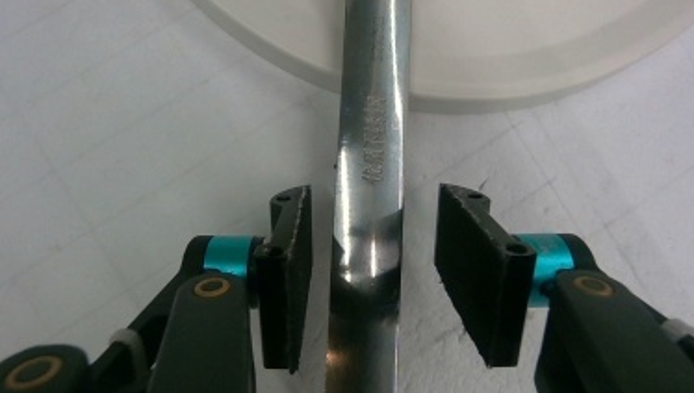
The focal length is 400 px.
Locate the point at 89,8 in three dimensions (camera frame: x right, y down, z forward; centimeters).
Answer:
(-7.3, -5.3, 11.2)

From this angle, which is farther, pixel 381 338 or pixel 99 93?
pixel 99 93

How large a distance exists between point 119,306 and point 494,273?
0.319 feet

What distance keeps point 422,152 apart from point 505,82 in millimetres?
29

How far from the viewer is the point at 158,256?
0.360 ft

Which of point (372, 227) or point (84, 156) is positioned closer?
point (372, 227)

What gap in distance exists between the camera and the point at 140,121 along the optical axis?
11.1cm

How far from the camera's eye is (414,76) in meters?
0.107

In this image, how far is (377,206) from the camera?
3.39 inches

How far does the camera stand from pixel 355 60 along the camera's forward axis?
10.2 centimetres

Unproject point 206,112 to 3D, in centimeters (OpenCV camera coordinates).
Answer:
(-4.0, -2.4, 11.3)

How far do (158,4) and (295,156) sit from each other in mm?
59

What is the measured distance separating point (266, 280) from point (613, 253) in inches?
4.25

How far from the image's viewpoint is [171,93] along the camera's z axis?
0.370 ft

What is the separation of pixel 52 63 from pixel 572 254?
0.137 m

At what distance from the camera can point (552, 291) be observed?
6.9 centimetres

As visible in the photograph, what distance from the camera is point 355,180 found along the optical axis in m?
0.087

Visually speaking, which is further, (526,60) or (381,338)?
(526,60)

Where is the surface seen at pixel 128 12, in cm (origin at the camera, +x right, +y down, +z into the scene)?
(-6.2, -5.3, 11.3)

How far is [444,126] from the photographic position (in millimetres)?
120

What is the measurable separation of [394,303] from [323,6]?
7.7 cm
